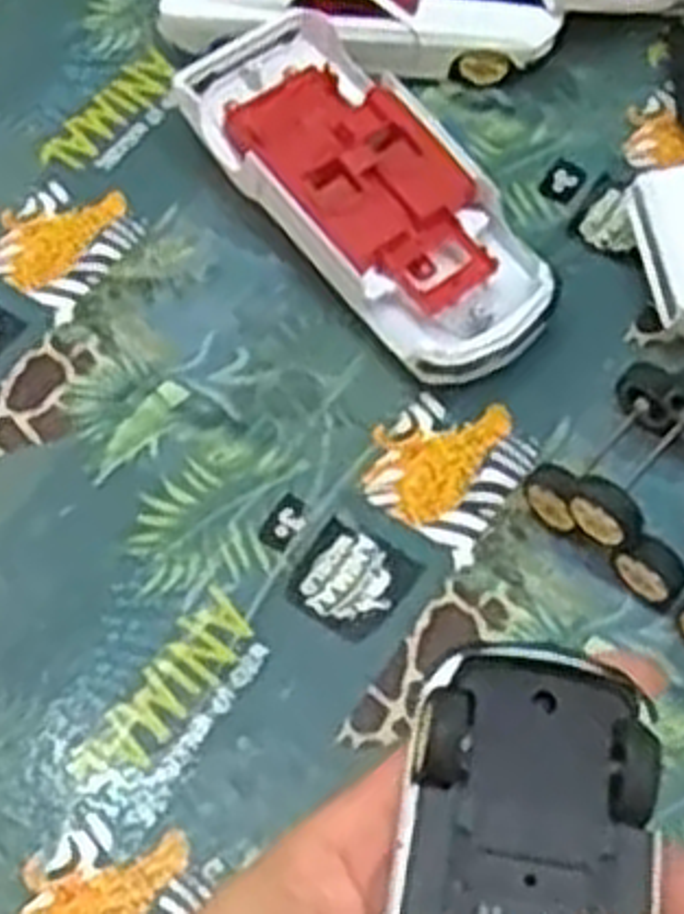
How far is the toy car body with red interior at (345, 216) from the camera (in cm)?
45.8
